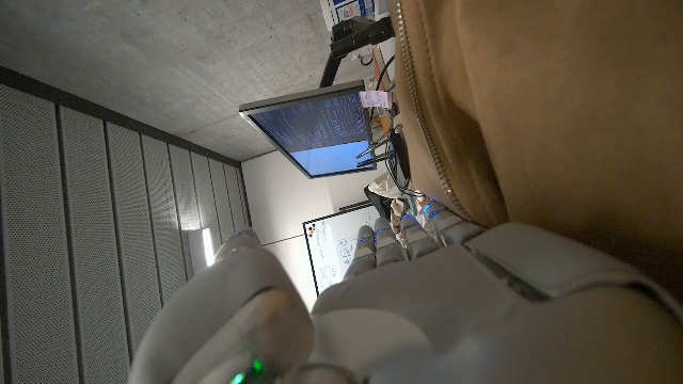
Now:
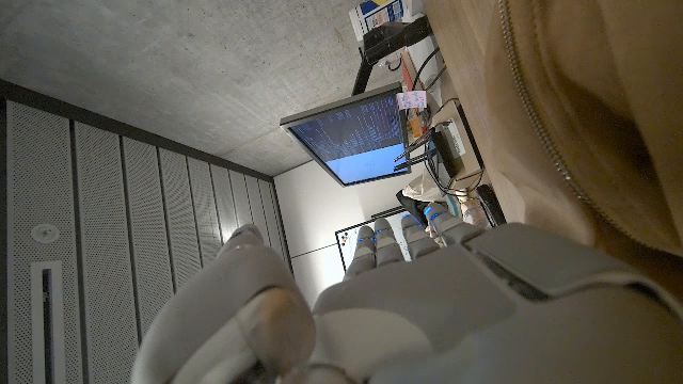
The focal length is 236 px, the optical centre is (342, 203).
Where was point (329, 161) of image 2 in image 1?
[294, 152]
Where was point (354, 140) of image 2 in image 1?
[319, 133]
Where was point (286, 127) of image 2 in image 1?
[246, 114]
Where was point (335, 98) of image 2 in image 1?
[305, 87]
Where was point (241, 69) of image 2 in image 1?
[204, 45]
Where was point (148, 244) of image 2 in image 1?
[91, 229]
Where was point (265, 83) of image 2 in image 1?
[231, 63]
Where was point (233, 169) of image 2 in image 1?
[196, 151]
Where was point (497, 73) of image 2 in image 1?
[401, 96]
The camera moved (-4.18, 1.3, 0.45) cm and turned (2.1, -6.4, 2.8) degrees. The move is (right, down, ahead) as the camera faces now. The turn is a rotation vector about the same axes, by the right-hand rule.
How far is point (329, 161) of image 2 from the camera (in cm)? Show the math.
Same point in image 1: (294, 152)
Lens distortion: small
Without the rotation = (294, 152) rotated by (-2.1, 6.4, -2.8) degrees = (319, 163)
Parallax in x = 319 - 329 = -10 px
Pixels from centre = 319 - 342 = -23 px
Depth = (focal length × move right - pixels from centre × move ahead) / parallax = (236 × (-4.18) - (-23) × 0.45) / (-10) = (-986.48 - (-10.35)) / (-10) = -976.13 / (-10) = 97.6 cm
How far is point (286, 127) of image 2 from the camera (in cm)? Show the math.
Same point in image 1: (246, 114)
Lens distortion: small, but non-square pixels can throw off triangulation
Depth by eye ≈ 73.9 cm
